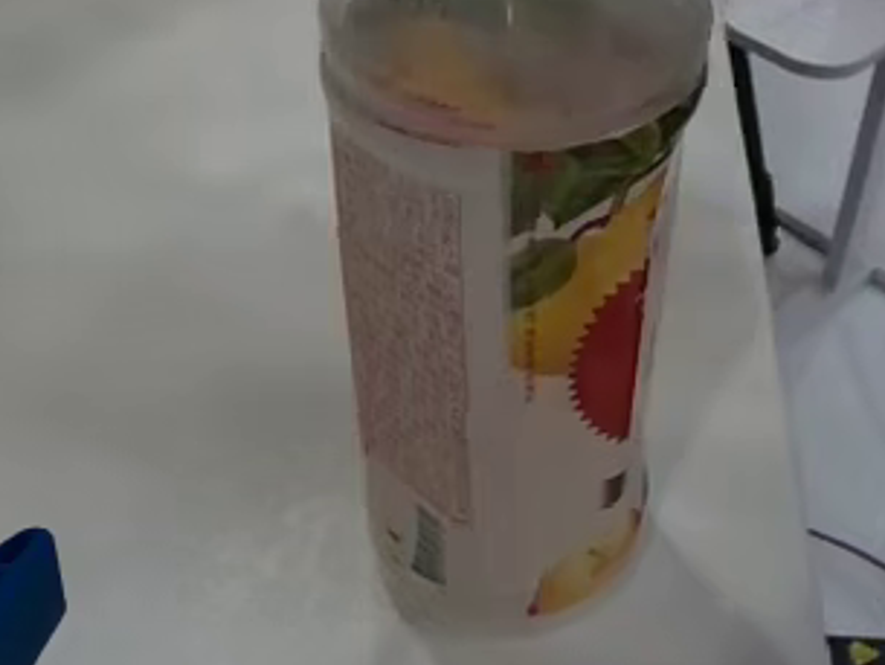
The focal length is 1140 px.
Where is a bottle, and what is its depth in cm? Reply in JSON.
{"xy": [515, 56], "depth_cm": 16.9}
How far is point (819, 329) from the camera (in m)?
1.49
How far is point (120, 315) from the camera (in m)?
0.35
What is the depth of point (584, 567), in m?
0.25
